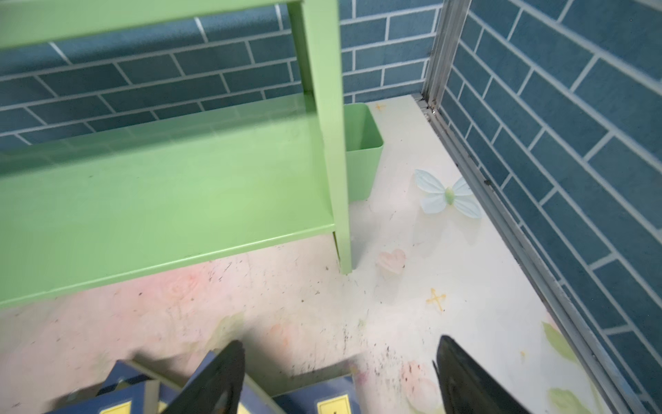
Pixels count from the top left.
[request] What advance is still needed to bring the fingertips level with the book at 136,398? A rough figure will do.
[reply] 67 millimetres
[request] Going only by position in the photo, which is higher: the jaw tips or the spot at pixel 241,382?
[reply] the jaw tips
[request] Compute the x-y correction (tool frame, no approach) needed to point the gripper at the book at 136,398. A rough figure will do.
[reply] left 191 millimetres, down 159 millimetres
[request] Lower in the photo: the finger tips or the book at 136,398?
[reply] the book at 136,398
